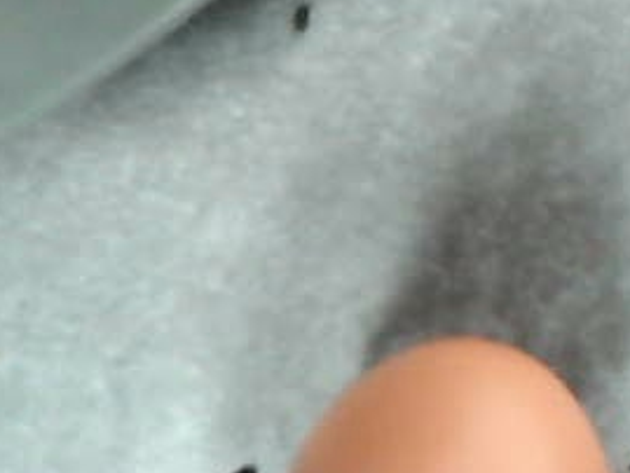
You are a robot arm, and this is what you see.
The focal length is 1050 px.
Please identify which of the surface at (443, 448) and the surface at (464, 235) is nearest the camera.
The surface at (443, 448)
distance camera the surface at (244, 424)
Roughly is fine.
155 mm
Please tell me the depth of the surface at (289, 33) as seen from the camera. Roughly is fine.
151 mm
Quick one: depth of the surface at (481, 106)? Roughly is fine.
146 mm
